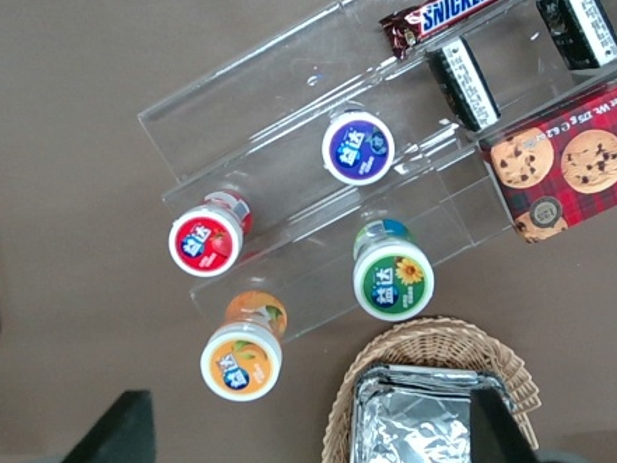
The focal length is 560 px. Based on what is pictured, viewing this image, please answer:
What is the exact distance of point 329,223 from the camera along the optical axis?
0.567 metres

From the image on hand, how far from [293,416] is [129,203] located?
301mm

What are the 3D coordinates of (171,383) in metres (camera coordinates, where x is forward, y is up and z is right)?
(0.654, -0.172, -0.154)

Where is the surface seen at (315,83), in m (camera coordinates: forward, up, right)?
(0.553, 0.149, 0.007)

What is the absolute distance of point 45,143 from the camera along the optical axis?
0.589 metres

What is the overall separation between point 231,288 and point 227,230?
15.1cm

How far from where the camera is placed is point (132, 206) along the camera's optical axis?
1.973 feet

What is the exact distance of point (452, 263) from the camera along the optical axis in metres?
0.595

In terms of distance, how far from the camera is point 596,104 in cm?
36.5

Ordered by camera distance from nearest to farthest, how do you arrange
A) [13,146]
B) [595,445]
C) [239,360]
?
[239,360]
[13,146]
[595,445]

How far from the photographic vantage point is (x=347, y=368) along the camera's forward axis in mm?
634

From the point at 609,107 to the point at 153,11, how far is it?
42.3 cm

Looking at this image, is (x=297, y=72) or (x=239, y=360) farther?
(x=297, y=72)

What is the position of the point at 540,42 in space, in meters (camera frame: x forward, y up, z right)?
(0.525, 0.187, 0.229)

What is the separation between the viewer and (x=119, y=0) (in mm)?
548

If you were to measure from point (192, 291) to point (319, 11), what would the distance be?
30.6cm

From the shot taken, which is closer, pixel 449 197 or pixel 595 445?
pixel 449 197

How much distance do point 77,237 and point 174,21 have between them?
9.78 inches

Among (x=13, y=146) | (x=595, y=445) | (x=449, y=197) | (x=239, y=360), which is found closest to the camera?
(x=239, y=360)

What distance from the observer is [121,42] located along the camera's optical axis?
557 mm

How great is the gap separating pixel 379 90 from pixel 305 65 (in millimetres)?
79

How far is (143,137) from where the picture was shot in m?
0.581
